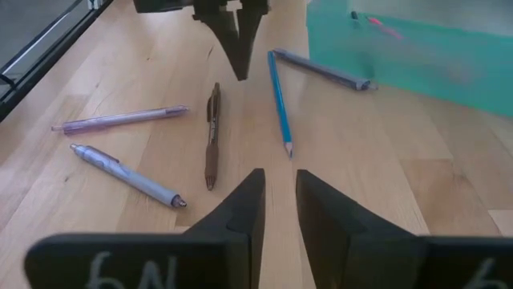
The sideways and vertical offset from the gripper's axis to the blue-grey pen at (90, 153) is 6.6 inches to the left and 1.5 inches down.
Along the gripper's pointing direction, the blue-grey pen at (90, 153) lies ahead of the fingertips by 5.1 inches.
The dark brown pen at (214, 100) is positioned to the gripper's left.
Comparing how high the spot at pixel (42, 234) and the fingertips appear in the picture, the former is lower.
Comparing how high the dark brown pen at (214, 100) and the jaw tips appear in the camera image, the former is higher.
